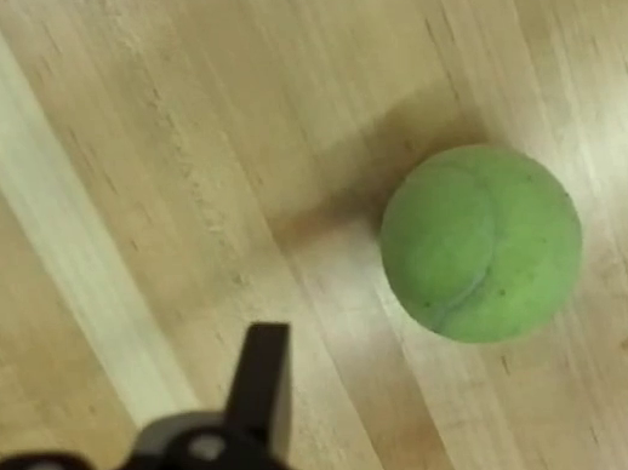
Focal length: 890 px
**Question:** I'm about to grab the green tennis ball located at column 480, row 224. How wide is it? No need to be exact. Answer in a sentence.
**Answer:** A grasp on the green tennis ball located at column 480, row 224 requires a jaw opening of about 6 cm.

